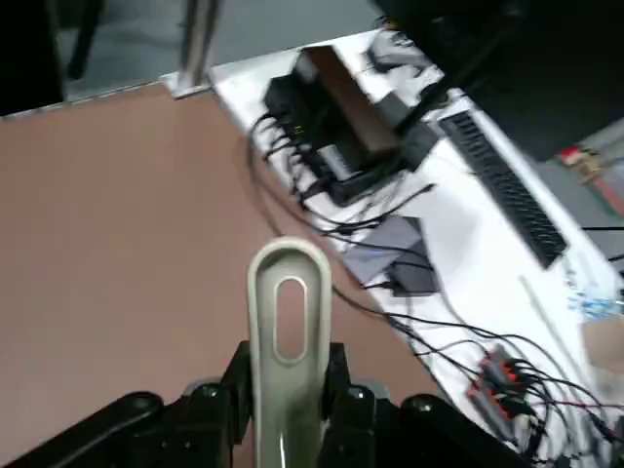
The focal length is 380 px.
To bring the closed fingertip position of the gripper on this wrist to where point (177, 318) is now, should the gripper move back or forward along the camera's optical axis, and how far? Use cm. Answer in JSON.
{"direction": "forward", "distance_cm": 34.8}

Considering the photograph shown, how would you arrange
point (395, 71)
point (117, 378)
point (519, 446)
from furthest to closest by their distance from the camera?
point (395, 71), point (519, 446), point (117, 378)

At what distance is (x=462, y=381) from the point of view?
2.147 feet

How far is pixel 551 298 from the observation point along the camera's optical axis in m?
0.85

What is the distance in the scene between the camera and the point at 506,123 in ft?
2.48

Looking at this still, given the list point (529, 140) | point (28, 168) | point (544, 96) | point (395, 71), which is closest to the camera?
point (28, 168)

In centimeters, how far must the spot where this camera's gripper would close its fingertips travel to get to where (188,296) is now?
40.2

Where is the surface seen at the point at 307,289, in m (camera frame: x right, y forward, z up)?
(-0.002, 0.149, -0.020)

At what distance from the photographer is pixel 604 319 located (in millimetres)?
816

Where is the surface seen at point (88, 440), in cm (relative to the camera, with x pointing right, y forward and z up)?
(-5.3, 8.8, -4.7)

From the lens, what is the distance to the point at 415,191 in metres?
0.81

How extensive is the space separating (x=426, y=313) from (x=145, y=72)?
1471 mm

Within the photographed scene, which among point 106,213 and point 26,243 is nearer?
point 26,243

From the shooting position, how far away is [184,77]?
2.132ft

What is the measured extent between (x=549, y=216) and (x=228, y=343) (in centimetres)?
86.8

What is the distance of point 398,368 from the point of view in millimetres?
613

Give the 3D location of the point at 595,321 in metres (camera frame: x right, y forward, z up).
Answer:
(0.627, 0.835, -0.182)

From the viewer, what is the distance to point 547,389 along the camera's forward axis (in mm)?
684

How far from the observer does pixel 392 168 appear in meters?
0.72

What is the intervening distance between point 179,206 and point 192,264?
0.10m

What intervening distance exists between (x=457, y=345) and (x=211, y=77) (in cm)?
66.3

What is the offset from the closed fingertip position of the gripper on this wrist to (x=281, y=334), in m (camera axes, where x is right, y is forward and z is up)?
(-0.039, 0.396, -0.089)

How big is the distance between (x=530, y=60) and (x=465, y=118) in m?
0.33

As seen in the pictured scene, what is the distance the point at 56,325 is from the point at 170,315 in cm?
12.8

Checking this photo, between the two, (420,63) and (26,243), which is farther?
(420,63)

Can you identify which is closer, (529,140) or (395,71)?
(529,140)

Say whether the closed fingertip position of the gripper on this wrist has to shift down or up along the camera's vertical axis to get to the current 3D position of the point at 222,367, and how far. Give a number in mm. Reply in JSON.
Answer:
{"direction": "down", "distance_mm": 120}
